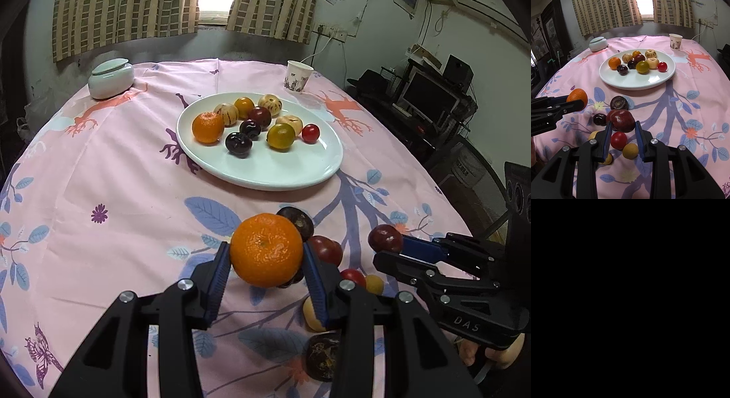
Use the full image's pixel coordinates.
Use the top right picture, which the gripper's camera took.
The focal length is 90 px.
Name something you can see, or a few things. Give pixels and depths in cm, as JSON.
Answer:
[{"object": "dark red fruit", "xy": [622, 121], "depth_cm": 11.1}, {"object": "red tomato", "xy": [618, 140], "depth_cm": 14.7}]

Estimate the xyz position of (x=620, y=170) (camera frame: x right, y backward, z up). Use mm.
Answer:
(-16, -127, -122)

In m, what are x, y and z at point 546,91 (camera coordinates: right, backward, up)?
(-0.439, -0.343, 0.045)

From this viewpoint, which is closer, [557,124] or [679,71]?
[557,124]

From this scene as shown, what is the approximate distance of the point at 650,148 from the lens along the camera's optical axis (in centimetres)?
7.3

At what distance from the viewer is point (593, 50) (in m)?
0.560

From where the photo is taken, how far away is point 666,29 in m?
0.840

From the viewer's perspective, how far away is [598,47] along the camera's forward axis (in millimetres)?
546

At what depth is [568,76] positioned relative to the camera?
1.285 ft

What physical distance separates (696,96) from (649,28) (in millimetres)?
1121

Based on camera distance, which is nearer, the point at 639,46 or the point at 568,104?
the point at 568,104

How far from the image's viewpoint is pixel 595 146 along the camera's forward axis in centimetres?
7.0

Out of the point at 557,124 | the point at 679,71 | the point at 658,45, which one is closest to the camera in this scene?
the point at 557,124

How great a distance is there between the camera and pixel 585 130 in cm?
19.0

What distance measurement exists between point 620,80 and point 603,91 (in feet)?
0.207

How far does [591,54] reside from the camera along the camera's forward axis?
0.547m

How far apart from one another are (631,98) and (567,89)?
272mm

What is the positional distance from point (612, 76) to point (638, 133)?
9.62 inches
